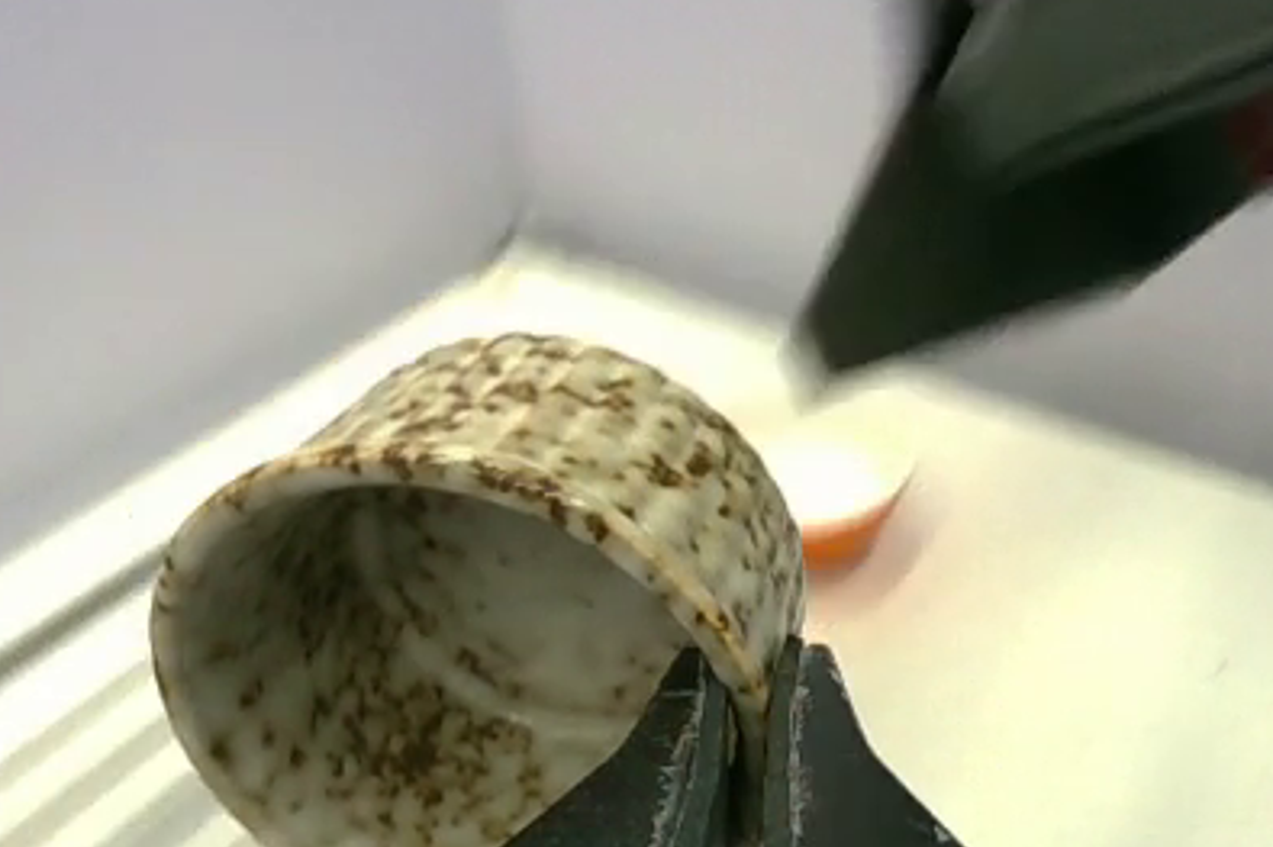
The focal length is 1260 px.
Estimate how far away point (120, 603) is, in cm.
63.1
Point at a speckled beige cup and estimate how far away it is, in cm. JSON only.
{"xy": [420, 616], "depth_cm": 17.9}
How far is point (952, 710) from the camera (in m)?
0.58
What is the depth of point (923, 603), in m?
0.64
